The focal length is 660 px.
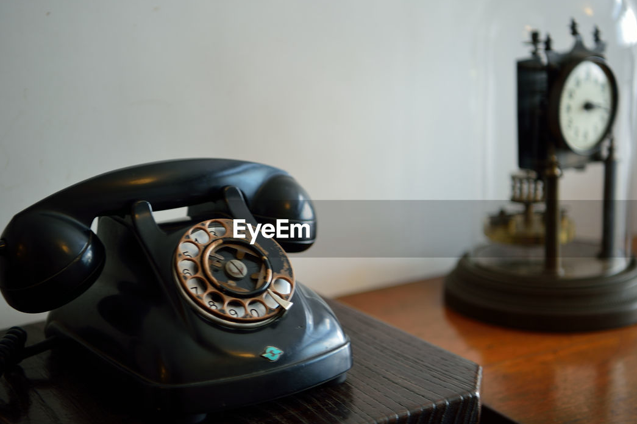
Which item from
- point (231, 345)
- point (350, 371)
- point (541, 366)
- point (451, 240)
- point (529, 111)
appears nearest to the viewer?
point (231, 345)

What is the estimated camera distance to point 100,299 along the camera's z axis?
582 millimetres

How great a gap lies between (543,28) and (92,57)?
25.0 inches

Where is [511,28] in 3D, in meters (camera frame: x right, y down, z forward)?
(0.29, -0.28, 1.00)

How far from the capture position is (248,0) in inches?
35.4

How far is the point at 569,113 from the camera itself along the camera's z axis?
0.89 meters

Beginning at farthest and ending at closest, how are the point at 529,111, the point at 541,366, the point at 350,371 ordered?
the point at 529,111, the point at 541,366, the point at 350,371

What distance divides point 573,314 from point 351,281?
13.7 inches

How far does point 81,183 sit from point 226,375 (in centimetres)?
22

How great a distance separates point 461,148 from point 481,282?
0.28 m

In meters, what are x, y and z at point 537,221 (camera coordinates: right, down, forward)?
(0.33, 0.01, 0.99)

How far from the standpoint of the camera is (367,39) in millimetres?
1000

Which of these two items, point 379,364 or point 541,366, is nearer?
point 379,364

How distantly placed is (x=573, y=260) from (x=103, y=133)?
0.70 m

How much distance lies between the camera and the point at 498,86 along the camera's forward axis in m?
1.03

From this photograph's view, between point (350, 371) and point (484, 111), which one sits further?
point (484, 111)

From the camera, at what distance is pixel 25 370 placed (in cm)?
61

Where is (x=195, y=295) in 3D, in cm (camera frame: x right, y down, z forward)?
(-10, 7, 52)

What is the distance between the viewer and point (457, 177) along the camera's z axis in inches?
44.4

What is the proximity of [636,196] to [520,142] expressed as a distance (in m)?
0.57

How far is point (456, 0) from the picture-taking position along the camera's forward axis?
42.3 inches

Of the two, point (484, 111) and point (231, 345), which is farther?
point (484, 111)

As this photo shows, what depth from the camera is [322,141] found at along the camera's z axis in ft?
3.25
